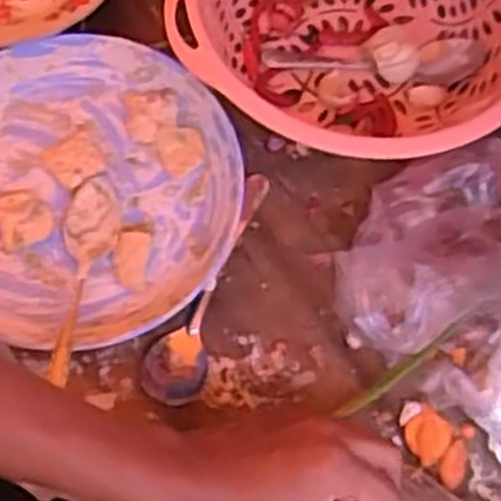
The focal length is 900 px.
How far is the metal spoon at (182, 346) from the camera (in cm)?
58.9
